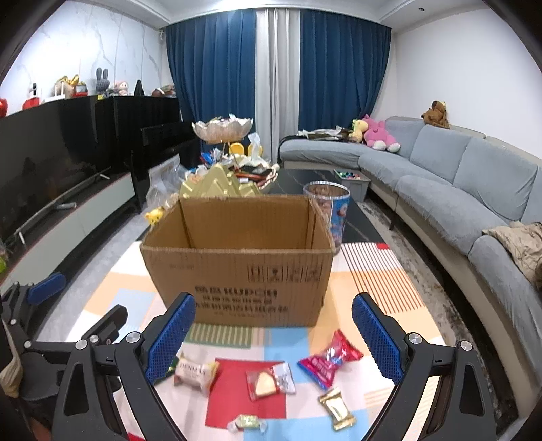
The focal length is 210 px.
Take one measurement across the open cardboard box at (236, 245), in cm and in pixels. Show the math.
Physical size ≈ 20.2 cm
Edges: (236, 197), (236, 325)
Size in pixels = 325 - 197 = 128 px
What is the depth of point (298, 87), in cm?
214.0
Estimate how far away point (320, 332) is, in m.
0.29
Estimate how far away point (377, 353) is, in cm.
7.8
